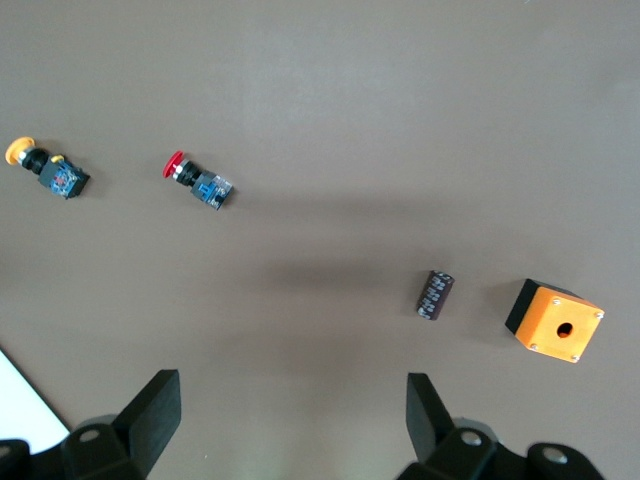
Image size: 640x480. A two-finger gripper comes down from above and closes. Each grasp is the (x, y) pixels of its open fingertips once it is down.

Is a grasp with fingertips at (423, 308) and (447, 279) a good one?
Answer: No

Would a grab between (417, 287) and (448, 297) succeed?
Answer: Yes

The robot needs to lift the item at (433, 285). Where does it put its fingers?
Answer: [[414, 289], [453, 293]]

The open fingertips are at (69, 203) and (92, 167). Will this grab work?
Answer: Yes

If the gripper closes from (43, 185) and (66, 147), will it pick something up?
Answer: Yes

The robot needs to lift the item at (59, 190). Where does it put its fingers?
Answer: [[49, 132], [58, 204]]

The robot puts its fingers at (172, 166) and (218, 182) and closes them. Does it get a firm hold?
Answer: No

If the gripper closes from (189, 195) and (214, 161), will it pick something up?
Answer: Yes

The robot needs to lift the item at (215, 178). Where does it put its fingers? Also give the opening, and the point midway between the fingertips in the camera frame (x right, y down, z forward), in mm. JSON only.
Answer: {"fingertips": [[191, 195], [212, 162]], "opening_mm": 52, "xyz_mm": [-151, -78, 484]}

